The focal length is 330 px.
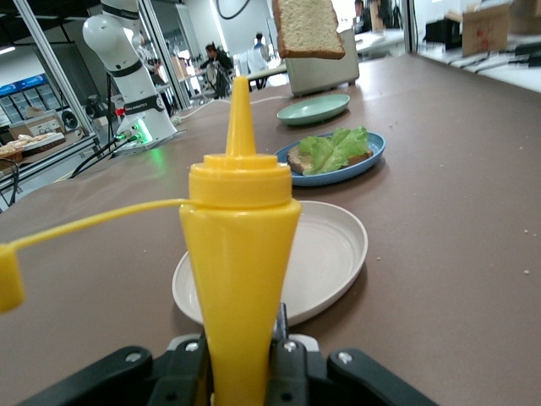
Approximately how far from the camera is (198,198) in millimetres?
107

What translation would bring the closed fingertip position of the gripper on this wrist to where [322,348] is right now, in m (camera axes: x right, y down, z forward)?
(0.048, 0.047, 0.077)

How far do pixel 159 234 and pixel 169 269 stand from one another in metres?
0.107

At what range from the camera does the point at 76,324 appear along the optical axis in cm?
34.2

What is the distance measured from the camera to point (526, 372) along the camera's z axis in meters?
0.191

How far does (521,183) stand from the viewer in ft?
1.191

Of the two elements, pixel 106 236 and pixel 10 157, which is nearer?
pixel 106 236

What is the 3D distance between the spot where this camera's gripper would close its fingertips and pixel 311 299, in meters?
0.120

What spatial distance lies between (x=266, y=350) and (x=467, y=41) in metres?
1.357

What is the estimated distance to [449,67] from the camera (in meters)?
1.016

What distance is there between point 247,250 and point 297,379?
0.040m

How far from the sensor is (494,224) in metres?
0.314

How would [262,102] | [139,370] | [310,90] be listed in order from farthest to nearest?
[262,102]
[310,90]
[139,370]

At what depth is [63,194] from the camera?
0.811 metres

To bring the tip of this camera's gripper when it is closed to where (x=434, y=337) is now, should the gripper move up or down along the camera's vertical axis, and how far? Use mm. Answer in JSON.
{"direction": "down", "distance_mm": 33}

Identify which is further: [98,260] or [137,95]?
[137,95]

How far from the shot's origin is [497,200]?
34.7 centimetres

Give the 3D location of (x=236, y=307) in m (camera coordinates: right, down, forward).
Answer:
(-0.012, 0.035, 0.110)

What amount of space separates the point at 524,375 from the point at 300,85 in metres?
1.104

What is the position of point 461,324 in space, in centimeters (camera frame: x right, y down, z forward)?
(13.4, 8.5, 22.9)

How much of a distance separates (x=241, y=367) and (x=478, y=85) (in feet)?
2.859

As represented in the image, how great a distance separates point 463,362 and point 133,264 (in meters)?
0.374

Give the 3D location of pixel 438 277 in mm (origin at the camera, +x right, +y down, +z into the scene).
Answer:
(139, 61, 273)

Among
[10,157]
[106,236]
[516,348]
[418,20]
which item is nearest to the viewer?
[516,348]

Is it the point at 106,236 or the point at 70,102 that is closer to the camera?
the point at 106,236

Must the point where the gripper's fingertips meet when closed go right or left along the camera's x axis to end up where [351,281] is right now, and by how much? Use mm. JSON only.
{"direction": "right", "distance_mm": 74}

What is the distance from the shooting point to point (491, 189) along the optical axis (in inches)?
14.42
